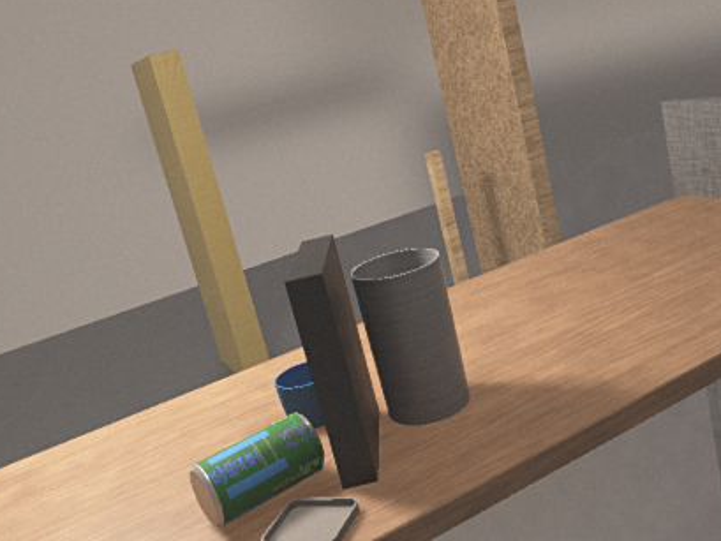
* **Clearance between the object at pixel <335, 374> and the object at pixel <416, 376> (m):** 0.01 m
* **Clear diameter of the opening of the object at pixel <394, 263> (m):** 0.10 m
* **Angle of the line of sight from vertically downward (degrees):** 75°
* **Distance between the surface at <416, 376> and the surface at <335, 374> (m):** 0.13 m
